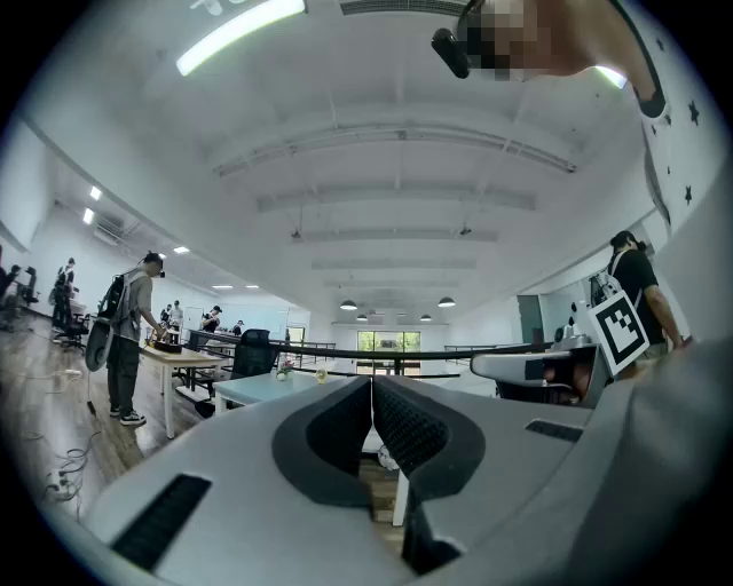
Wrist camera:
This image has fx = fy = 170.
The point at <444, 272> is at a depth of 539 centimetres.
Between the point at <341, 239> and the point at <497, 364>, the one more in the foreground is the point at <497, 364>.
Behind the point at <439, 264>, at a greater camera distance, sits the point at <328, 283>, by 130 centimetres.
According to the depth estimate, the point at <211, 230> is 208 centimetres from the camera.
